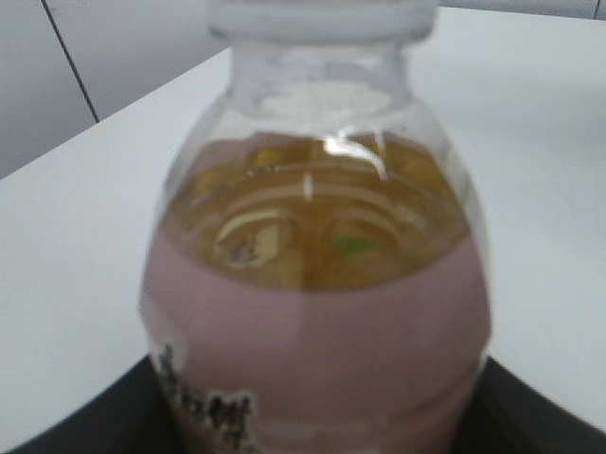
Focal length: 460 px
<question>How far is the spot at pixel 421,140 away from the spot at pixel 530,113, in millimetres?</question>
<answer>103</answer>
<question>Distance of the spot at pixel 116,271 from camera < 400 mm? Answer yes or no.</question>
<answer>Yes.</answer>
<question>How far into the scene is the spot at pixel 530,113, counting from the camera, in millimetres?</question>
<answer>418</answer>
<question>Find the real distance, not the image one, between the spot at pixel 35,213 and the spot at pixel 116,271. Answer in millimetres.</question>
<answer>119</answer>
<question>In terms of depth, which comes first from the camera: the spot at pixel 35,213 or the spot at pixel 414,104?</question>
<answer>spot at pixel 35,213</answer>
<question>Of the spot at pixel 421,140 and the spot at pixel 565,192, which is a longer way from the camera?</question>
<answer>spot at pixel 421,140</answer>
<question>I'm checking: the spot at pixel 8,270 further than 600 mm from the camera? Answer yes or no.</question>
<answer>No.</answer>
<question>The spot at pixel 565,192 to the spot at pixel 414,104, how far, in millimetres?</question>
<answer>168</answer>
